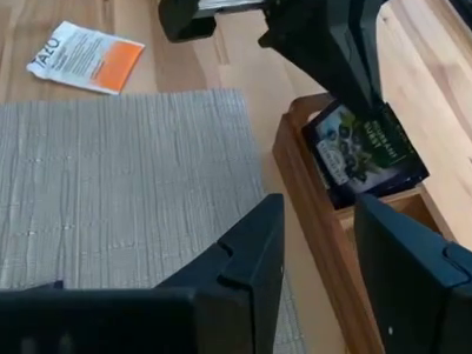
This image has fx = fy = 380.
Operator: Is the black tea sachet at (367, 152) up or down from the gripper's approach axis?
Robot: down
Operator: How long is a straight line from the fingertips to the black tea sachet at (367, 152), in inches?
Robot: 6.2 in
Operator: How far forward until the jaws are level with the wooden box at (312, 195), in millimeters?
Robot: 127 mm
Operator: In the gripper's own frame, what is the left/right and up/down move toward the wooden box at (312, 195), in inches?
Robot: 0.1 in to the right, 2.5 in down
